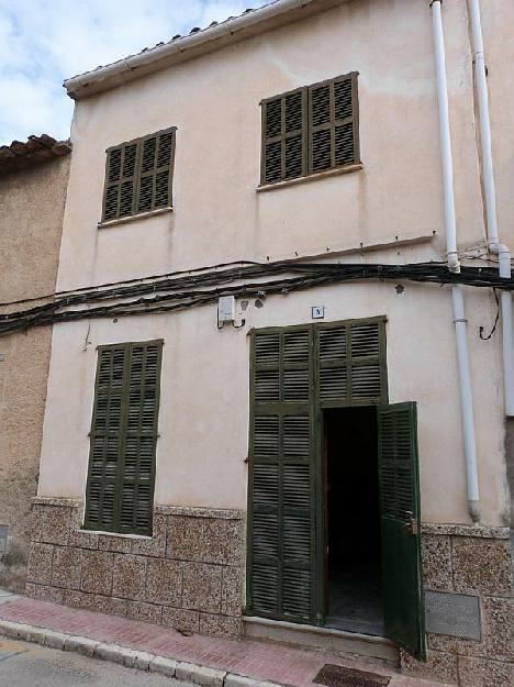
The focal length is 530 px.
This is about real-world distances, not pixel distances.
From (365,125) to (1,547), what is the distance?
7547mm

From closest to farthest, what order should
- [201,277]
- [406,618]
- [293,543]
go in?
[406,618] < [293,543] < [201,277]

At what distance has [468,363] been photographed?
521 cm

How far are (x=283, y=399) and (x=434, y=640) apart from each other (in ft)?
9.12

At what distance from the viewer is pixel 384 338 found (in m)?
5.75

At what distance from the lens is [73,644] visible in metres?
5.77

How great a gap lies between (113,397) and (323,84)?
4.93m

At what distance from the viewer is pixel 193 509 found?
6332 millimetres

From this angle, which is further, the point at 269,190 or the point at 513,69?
the point at 269,190

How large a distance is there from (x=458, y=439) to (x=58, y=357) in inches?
221

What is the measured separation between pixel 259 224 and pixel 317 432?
8.89ft

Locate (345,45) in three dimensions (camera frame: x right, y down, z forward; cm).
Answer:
(111, -374, 668)

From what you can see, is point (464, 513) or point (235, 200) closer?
point (464, 513)

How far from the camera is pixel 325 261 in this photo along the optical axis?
6289 mm

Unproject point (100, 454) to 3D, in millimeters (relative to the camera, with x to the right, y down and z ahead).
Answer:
(-2125, 1506, 7223)

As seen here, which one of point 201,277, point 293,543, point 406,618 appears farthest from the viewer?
point 201,277

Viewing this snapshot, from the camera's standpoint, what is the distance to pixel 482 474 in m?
4.99

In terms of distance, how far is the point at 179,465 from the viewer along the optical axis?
21.6 ft

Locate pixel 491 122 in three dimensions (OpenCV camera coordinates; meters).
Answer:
(2.51, -2.37, 5.70)

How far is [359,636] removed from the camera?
5301 millimetres

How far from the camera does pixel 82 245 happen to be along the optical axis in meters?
8.12

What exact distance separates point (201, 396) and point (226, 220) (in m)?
2.33

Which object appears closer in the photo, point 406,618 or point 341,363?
point 406,618
